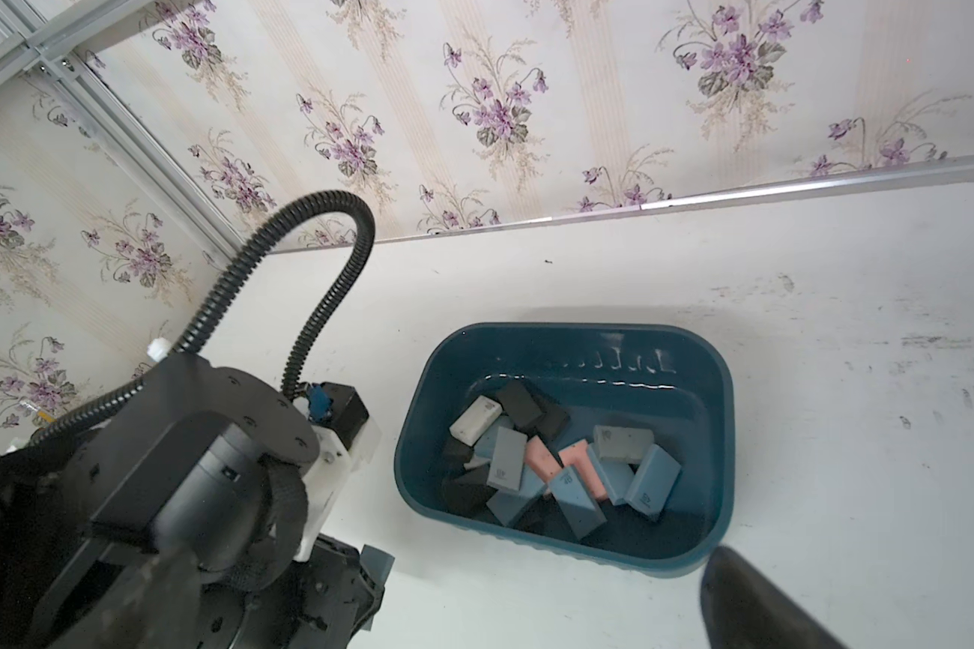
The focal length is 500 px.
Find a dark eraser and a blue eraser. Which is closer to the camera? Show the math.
Dark eraser: at (517, 404), depth ~ 44.7 cm
Blue eraser: at (656, 475), depth ~ 36.5 cm
Comparison: 36.5 < 44.7
Closer: blue eraser
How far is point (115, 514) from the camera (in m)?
0.168
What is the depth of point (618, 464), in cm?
38.5
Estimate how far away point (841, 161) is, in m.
0.495
